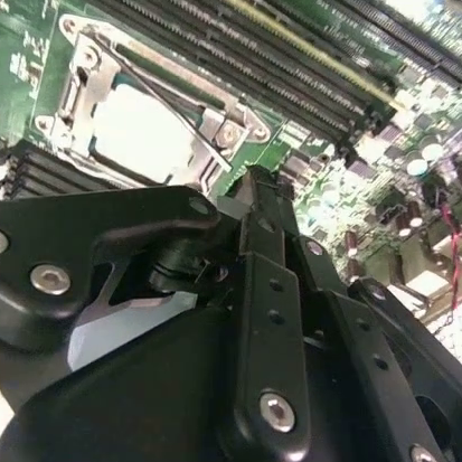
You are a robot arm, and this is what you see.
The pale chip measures 1.9 inches across.
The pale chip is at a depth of 8.1 inches.
